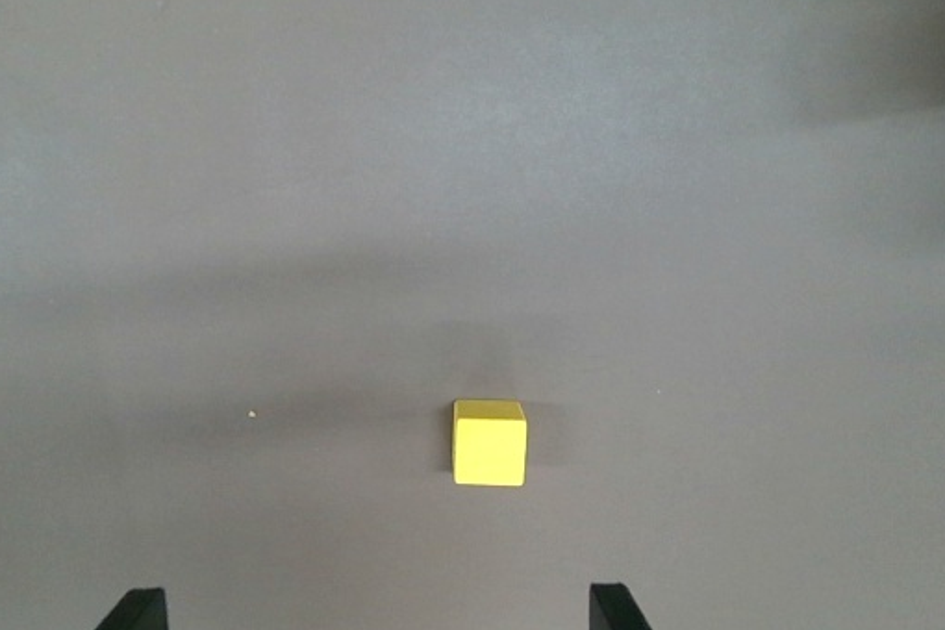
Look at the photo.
Left/right offset of the yellow block with respect to the end effector? Answer in mm. Roughly is fine. Positive means right.
Answer: 59
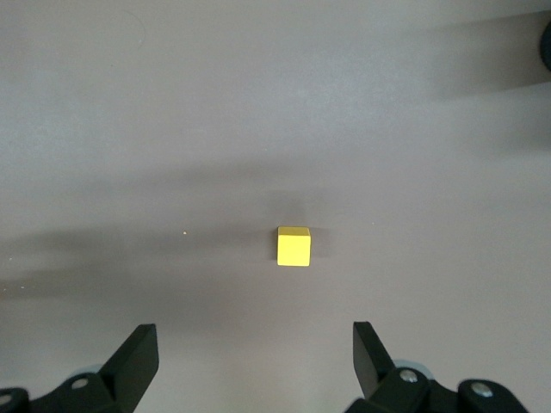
Left/right offset of the yellow block with respect to the end effector? Answer in mm. Roughly is fine. Count right as positive.
Answer: 39
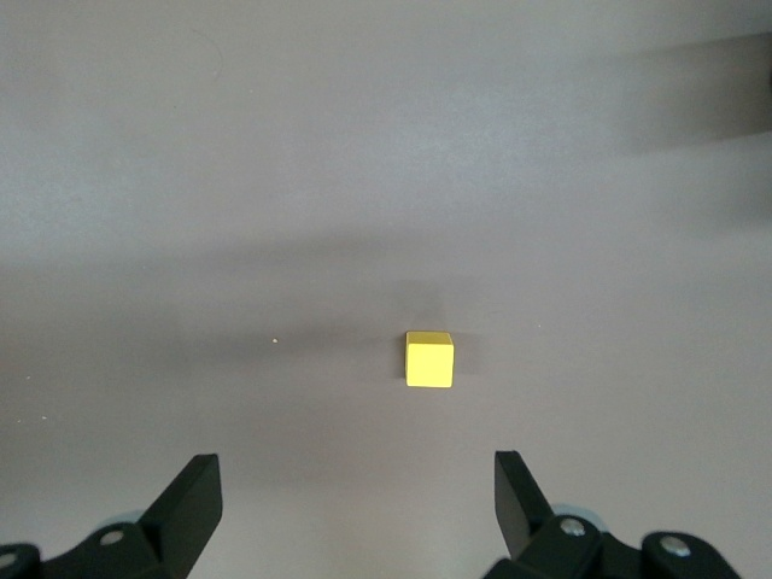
Left/right offset of the yellow block with respect to the end effector? Answer in mm. Roughly is fine. Use signs: + is right.
Answer: 59
